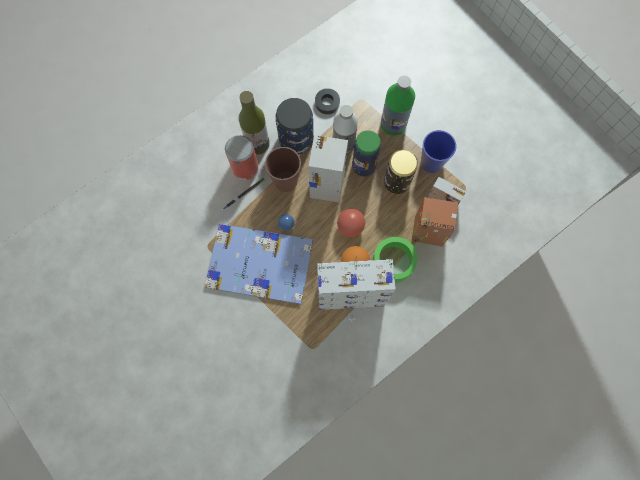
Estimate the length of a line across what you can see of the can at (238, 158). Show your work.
True size ≈ 5.9 cm
Opposite edges: (229, 161), (254, 153)
Apparent size = √((254 − 229)² + (161 − 153)²) = 26 px
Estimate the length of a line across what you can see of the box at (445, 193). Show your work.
True size ≈ 7.1 cm
Opposite edges: (432, 187), (460, 200)
Apparent size = √((460 − 432)² + (200 − 187)²) = 31 px
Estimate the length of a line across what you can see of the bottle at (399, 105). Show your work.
True size ≈ 6.2 cm
Opposite edges: (385, 102), (411, 108)
Apparent size = √((411 − 385)² + (108 − 102)²) = 27 px
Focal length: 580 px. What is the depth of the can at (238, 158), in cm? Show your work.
Depth = focal length × true size / apparent size = 580 × 5.9 / 26 = 131.6 cm
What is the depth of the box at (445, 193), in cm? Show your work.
Depth = focal length × true size / apparent size = 580 × 7.1 / 31 = 132.8 cm
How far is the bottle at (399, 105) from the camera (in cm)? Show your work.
Depth = focal length × true size / apparent size = 580 × 6.2 / 27 = 133.2 cm
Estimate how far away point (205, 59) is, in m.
2.412
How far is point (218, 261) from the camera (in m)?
1.361
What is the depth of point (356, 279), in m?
1.147
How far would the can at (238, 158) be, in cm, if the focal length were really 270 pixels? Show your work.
Depth = focal length × true size / apparent size = 270 × 5.9 / 26 = 61.3 cm
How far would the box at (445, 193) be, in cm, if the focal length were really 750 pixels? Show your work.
Depth = focal length × true size / apparent size = 750 × 7.1 / 31 = 171.8 cm
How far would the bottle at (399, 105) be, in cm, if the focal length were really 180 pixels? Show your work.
Depth = focal length × true size / apparent size = 180 × 6.2 / 27 = 41.3 cm
